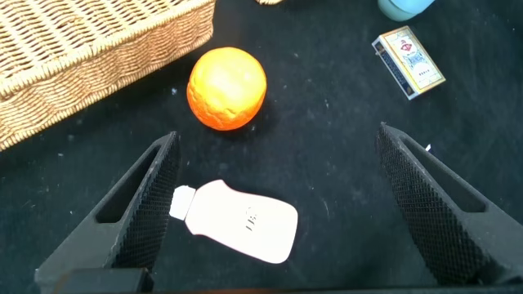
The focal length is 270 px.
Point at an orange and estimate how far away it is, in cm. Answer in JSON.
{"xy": [227, 81], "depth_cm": 21.8}
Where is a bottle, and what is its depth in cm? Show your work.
Position in the image: (248, 220)
Endpoints: (224, 244), (242, 192)
Span in the image = sqrt((242 - 224)^2 + (244 - 192)^2) = 55 px
Real span ≈ 4.5 cm
Depth = focal length * real span / span in the image = 270 * 4.5 / 55 = 22.1 cm
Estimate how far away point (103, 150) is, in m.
0.24
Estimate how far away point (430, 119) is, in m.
0.36
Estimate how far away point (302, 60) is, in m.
0.33
